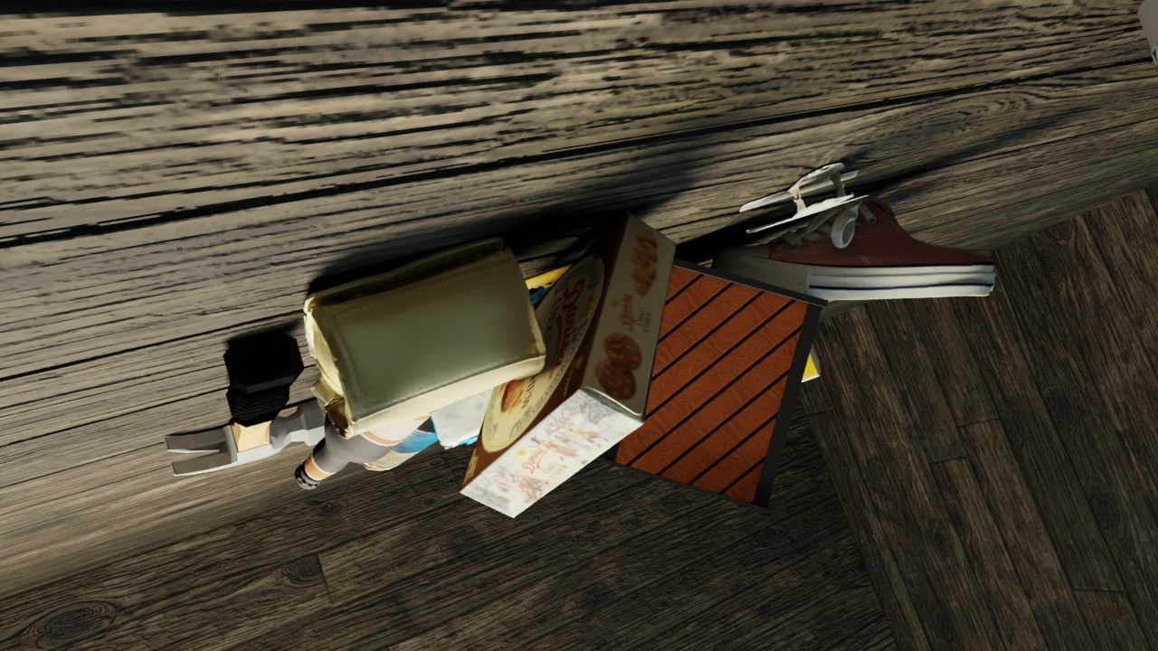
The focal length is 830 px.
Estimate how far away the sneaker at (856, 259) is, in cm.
72.6
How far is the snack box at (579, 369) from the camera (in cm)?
50.7
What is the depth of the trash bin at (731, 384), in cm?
71.9
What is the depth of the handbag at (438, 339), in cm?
47.4
